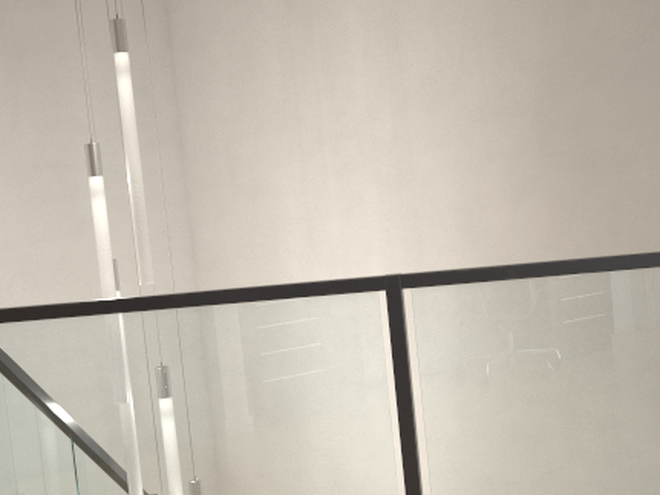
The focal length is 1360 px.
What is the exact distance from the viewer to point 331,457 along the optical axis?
4.70 m

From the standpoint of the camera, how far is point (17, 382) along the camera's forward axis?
4881 millimetres

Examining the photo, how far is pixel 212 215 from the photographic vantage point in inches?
312

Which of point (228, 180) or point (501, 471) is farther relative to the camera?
point (228, 180)

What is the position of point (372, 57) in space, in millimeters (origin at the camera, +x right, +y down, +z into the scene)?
(209, -906, 6543)

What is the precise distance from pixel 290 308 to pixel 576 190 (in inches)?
58.1

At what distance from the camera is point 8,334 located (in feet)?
16.0

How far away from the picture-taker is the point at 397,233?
6531 mm

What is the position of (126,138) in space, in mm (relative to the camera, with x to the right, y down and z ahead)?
(-839, -452, 5849)

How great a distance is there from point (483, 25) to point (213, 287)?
2.77 m

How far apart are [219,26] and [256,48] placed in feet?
1.26

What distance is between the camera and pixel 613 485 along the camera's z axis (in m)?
4.54

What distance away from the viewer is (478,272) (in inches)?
179

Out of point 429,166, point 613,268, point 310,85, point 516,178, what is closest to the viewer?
point 613,268

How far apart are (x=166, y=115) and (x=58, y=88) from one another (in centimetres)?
65

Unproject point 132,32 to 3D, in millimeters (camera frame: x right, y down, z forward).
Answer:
(-1107, -1215, 7973)

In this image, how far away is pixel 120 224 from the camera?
25.9 feet

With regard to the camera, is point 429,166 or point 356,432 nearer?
point 356,432

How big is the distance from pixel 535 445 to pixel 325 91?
9.27ft

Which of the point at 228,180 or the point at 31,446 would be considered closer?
the point at 31,446

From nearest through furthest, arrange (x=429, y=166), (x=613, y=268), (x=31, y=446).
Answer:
1. (x=613, y=268)
2. (x=31, y=446)
3. (x=429, y=166)

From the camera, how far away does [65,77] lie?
774 cm

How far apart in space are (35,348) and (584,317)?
6.22 ft
